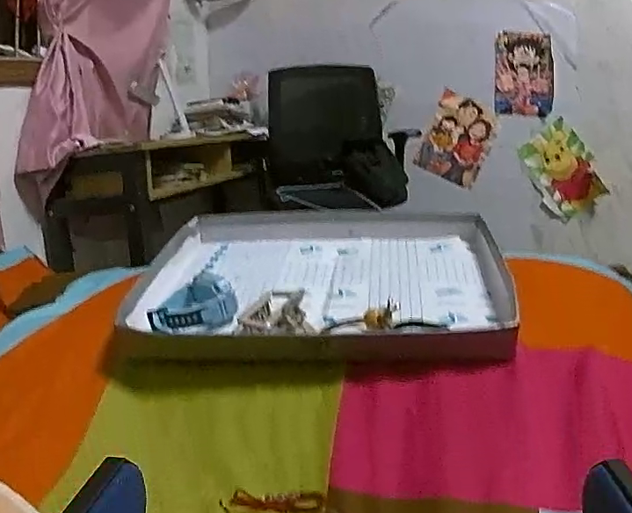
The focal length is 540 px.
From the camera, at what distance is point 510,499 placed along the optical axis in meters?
0.298

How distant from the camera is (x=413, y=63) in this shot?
219.4 centimetres

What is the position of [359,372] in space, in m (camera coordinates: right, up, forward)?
(0.034, -0.093, 0.427)

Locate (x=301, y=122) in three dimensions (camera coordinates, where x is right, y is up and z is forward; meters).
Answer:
(-0.060, 0.536, 2.116)

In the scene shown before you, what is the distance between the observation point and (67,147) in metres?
1.339

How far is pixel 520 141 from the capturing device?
214.4cm

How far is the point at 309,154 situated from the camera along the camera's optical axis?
2078 mm

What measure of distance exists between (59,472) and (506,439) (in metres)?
0.346

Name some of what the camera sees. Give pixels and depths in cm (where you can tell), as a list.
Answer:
- yellow bead (372, 317): 44.7 cm
- blue watch (193, 305): 49.7 cm
- desk (154, 176): 144.4 cm
- shallow grey tray (321, 344): 42.1 cm
- red string (279, 503)

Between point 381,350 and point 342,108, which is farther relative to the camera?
point 342,108

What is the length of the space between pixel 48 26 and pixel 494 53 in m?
1.707

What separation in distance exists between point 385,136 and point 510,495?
79.00 inches

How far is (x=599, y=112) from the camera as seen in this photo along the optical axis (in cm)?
201.2

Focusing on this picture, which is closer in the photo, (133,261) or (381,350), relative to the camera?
(381,350)

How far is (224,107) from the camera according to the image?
6.700 ft

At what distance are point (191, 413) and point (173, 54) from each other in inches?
80.17

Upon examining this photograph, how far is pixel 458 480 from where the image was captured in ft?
1.054

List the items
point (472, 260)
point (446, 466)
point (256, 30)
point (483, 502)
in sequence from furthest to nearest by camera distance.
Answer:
point (256, 30) > point (472, 260) > point (446, 466) > point (483, 502)
